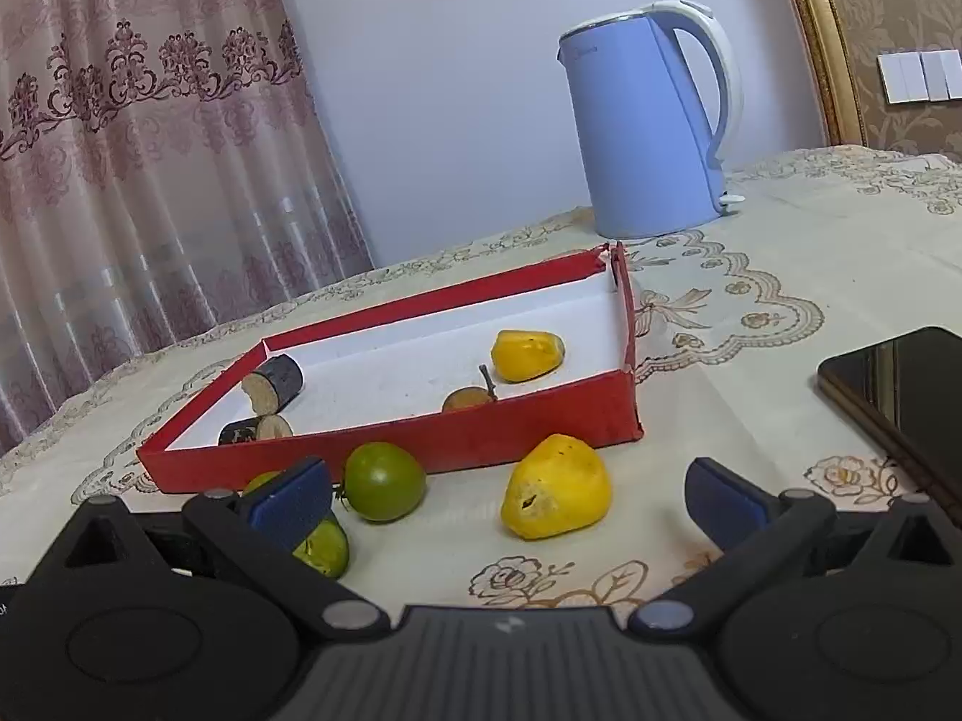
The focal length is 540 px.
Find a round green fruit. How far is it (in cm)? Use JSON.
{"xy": [384, 481], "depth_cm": 20.9}
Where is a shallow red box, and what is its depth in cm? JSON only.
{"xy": [452, 443], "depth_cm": 22.8}
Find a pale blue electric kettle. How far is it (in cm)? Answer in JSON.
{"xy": [645, 126], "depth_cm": 48.3}
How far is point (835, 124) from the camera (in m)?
0.758
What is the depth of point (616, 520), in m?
0.178
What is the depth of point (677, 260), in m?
0.424
